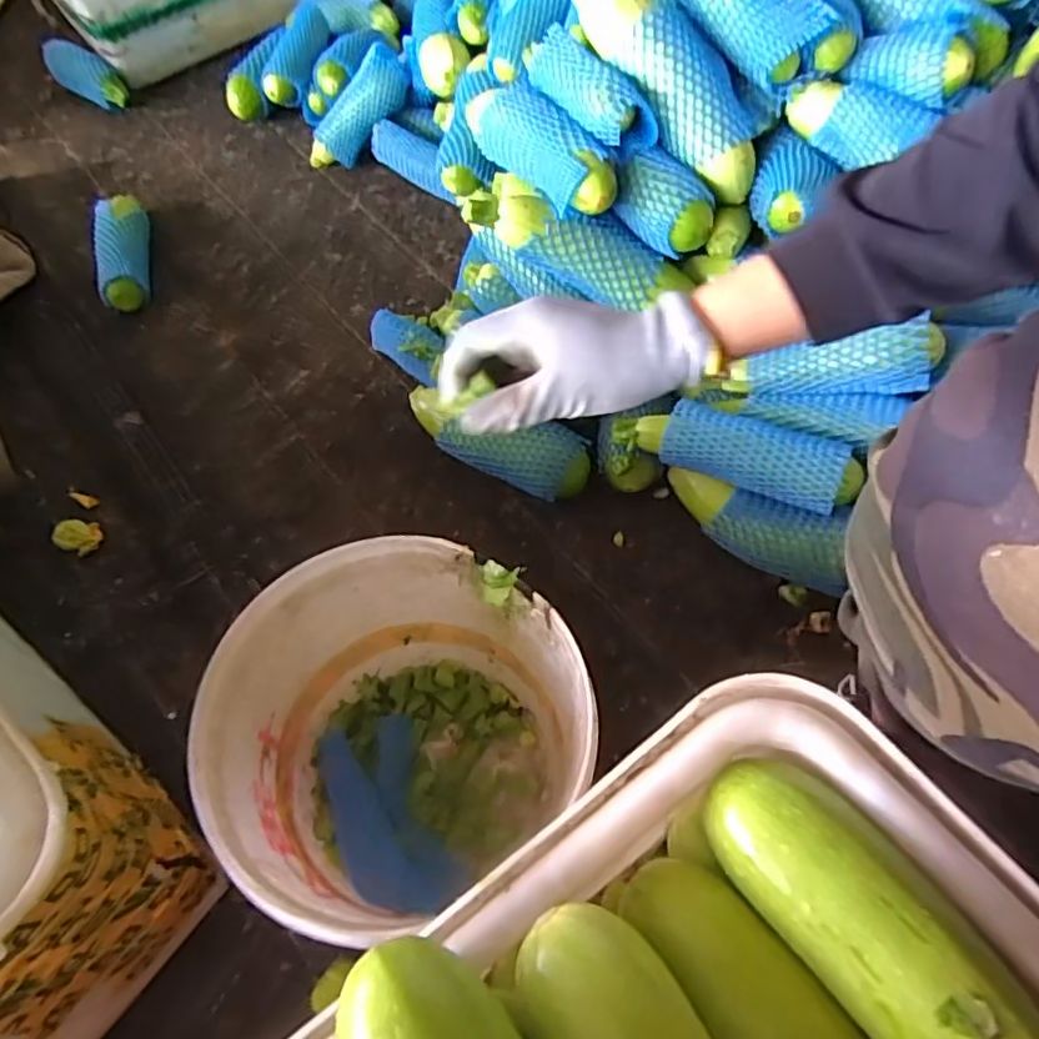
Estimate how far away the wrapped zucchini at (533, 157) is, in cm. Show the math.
Endpoints: (474, 97), (614, 201)
Physical span ≈ 18.1 cm
Apparent span = √((614 − 474)² + (201 − 97)²) = 174 px
Focal length ≈ 720 px
Depth = focal length × physical span ÷ apparent span = 720 × 18.1 ÷ 174 = 74.9 cm
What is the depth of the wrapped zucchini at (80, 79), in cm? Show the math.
Endpoints: (41, 50), (129, 95)
Physical span ≈ 17.0 cm
Apparent span = √((129 − 41)² + (95 − 50)²) = 99 px
Depth = focal length × physical span ÷ apparent span = 720 × 17.0 ÷ 99 = 123.6 cm
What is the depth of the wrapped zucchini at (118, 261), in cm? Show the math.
Endpoints: (120, 195), (123, 313)
Physical span ≈ 16.6 cm
Apparent span = √((123 − 120)² + (313 − 195)²) = 118 px
Depth = focal length × physical span ÷ apparent span = 720 × 16.6 ÷ 118 = 101.3 cm
